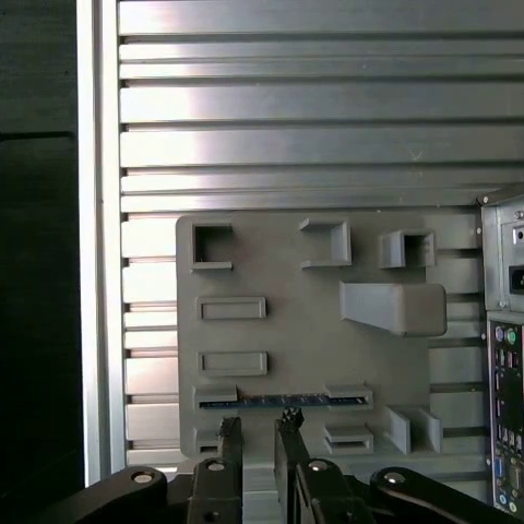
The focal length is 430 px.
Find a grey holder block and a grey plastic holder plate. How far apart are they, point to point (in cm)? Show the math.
Grey holder block: pixel (409, 310), depth ≈ 23.7 cm
Grey plastic holder plate: pixel (319, 354), depth ≈ 37.4 cm
Offset across the image ≈ 5.6 cm
Depth offset = 37.4 − 23.7 = 13.7 cm
Straight-line distance = √(offset across the image² + depth offset²) = √(5.6² + 13.7²) = 14.8 cm
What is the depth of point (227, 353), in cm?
36.6
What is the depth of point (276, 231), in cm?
37.7
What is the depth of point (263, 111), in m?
0.386
